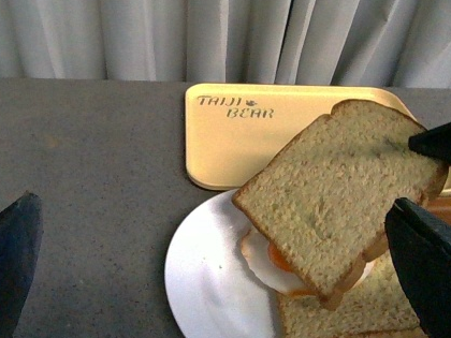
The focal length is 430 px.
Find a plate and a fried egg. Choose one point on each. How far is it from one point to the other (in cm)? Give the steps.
Plate: at (223, 310), depth ≈ 33.6 cm
Fried egg: at (266, 263), depth ≈ 35.4 cm
Offset across the image ≈ 4.9 cm
Depth offset = 35.4 - 33.6 = 1.8 cm
Distance = sqrt(offset across the image^2 + depth offset^2) = sqrt(4.9^2 + 1.8^2) = 5.2 cm
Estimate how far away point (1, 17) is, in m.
0.646
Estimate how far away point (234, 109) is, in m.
0.607
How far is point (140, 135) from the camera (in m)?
0.556
